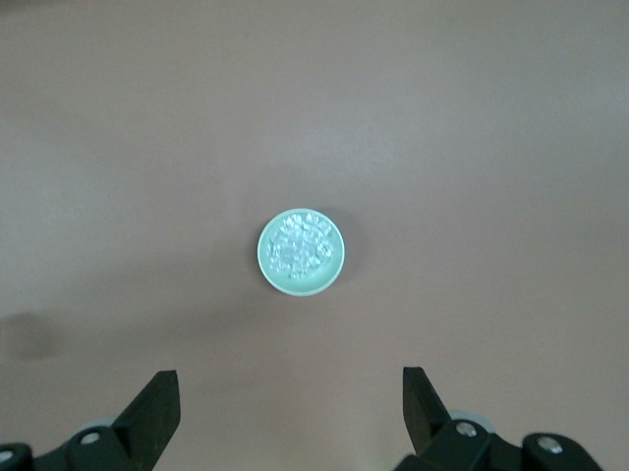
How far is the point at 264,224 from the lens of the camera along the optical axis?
2.060 ft

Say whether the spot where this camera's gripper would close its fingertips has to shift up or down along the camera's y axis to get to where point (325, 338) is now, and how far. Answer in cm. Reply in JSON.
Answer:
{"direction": "down", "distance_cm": 11.5}

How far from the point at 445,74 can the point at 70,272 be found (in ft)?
2.283

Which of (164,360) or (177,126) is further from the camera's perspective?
(164,360)

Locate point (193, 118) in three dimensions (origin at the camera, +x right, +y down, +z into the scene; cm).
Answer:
(-19.7, -19.0, 60.3)

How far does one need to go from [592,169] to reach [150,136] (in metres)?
0.739

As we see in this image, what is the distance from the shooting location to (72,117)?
0.593 meters

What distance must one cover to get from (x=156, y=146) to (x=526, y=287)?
668mm

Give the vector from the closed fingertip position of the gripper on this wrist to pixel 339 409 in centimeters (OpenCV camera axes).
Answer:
(5.1, 24.7, 50.9)

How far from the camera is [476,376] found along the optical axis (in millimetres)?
679

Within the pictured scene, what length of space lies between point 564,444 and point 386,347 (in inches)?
23.28

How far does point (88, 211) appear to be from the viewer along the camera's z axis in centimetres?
61.2

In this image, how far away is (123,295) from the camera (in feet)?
2.067

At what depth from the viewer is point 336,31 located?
0.599m

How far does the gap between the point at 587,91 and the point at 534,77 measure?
0.096 m

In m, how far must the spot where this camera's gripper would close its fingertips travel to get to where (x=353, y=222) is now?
0.484

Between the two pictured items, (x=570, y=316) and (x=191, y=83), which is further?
(x=570, y=316)

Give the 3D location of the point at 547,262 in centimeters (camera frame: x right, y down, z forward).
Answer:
(40.4, 4.5, 66.1)

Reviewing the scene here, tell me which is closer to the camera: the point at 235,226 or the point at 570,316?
the point at 235,226

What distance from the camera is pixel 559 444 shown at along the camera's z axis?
0.093 meters

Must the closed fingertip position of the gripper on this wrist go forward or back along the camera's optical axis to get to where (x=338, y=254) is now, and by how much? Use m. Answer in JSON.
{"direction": "forward", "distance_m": 0.434}

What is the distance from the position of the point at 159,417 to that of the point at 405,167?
0.567 metres

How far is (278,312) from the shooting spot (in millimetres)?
646

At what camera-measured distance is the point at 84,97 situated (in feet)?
1.939

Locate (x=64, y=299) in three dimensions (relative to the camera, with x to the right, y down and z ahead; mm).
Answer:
(-419, 104, 625)
